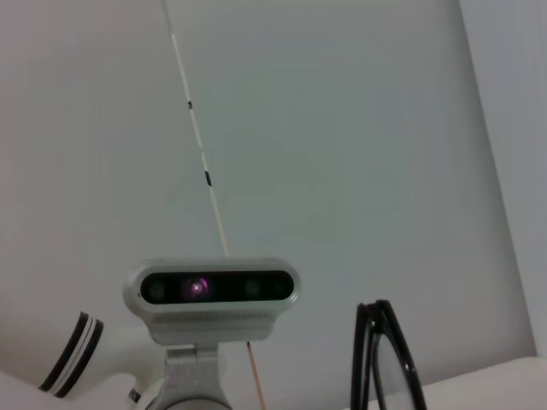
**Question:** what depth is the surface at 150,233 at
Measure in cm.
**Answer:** 73.5 cm

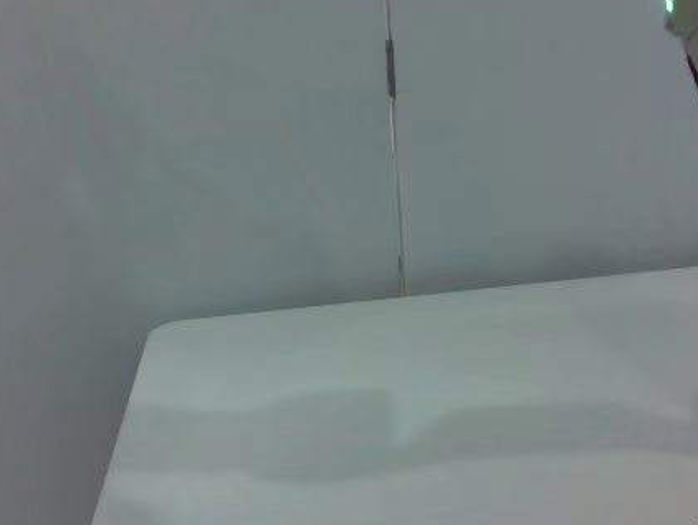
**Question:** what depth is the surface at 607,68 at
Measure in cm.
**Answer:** 82.9 cm

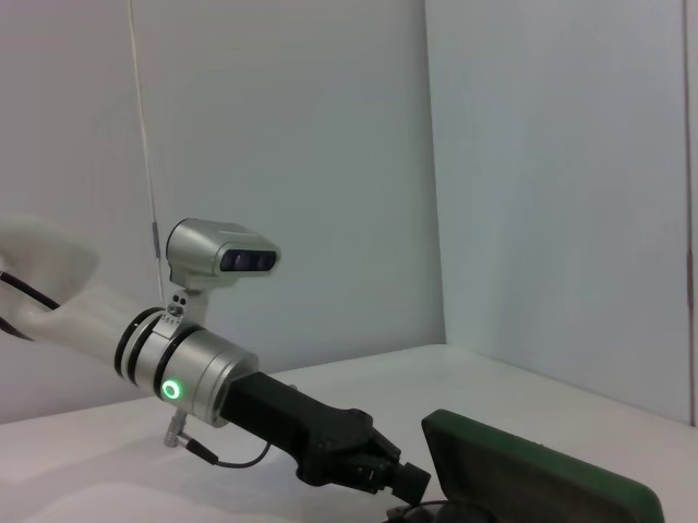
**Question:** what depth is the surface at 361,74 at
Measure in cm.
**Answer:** 86.0 cm

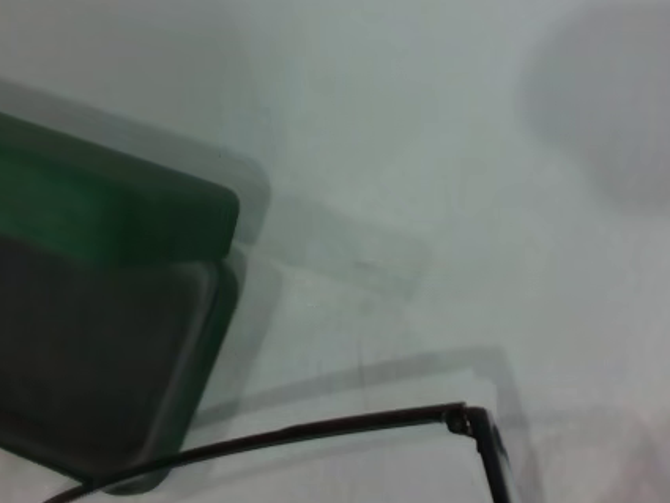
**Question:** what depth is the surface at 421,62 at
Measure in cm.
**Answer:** 27.4 cm

